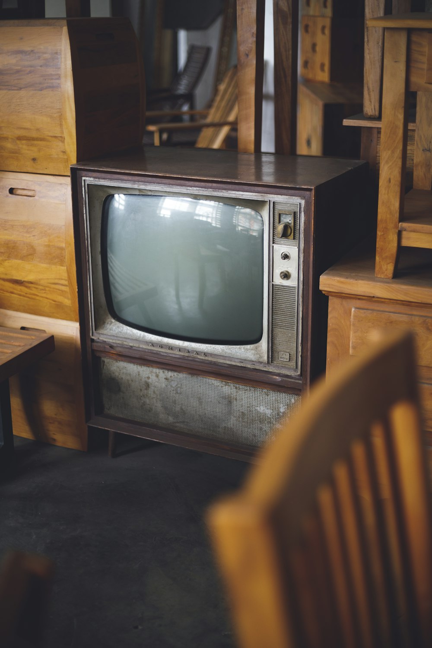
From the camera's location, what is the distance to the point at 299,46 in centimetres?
427

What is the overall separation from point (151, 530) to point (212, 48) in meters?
6.51

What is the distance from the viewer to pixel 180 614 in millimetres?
1620

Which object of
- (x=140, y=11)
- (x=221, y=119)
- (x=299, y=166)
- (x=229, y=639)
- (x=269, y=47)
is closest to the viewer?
(x=229, y=639)

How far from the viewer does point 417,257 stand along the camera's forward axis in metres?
1.83

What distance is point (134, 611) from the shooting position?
164 centimetres

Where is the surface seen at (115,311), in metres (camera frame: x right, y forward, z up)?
(-0.31, 2.08, 0.04)

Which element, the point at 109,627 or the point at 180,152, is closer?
the point at 109,627

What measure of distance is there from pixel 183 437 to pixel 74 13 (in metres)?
1.41

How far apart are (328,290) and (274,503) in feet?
4.16

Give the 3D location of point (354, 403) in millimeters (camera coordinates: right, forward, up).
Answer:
(123, 609, -71)

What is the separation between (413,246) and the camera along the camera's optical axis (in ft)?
5.23

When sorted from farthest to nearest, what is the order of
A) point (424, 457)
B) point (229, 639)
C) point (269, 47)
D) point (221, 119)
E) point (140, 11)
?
point (140, 11) > point (221, 119) > point (269, 47) > point (229, 639) > point (424, 457)

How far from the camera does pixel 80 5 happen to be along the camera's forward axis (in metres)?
2.23

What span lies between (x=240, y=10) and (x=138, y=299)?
925 mm

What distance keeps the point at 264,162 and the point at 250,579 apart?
1.70 meters

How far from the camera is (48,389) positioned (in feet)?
7.55

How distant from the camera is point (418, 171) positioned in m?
1.99

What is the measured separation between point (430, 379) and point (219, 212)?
2.22ft

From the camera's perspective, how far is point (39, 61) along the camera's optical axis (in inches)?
77.5

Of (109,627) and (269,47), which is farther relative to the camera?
(269,47)

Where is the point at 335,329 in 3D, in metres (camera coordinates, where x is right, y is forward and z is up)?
(0.30, 1.73, -0.01)

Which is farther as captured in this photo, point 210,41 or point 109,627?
point 210,41
